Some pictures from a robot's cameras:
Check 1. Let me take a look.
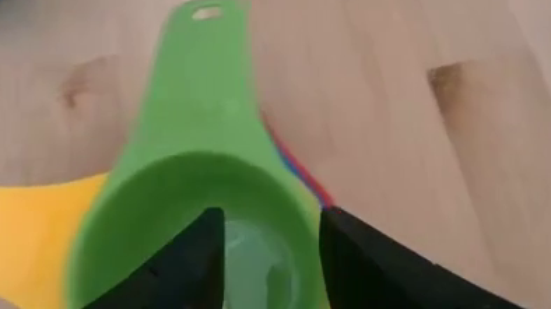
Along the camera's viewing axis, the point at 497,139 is 18.9 cm out.
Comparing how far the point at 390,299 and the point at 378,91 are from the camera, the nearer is the point at 390,299.
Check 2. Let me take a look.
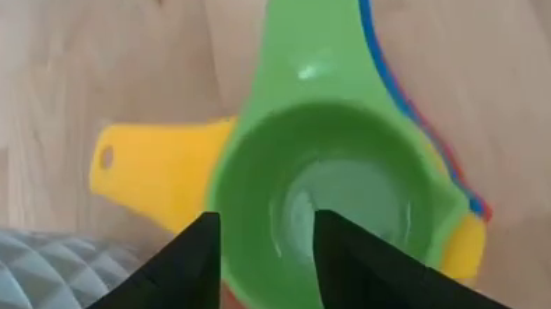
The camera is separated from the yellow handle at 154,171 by 16.1 cm.
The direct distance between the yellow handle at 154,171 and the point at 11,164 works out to 14.1 cm.
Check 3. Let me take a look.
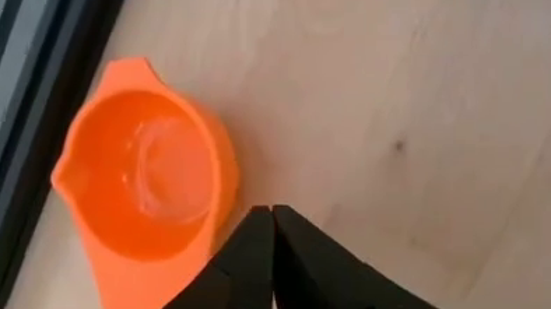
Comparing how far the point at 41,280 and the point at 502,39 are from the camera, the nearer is the point at 502,39.
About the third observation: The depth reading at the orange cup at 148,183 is 16.8 cm.
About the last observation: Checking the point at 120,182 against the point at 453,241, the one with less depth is the point at 453,241.
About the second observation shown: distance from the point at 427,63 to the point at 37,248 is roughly 16.5 cm
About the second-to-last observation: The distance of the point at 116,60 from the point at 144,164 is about 10.4 cm.
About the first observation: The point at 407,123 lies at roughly 19.5 cm from the camera.
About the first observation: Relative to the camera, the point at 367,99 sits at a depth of 20.0 cm.
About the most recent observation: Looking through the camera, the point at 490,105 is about 13.6 cm away.
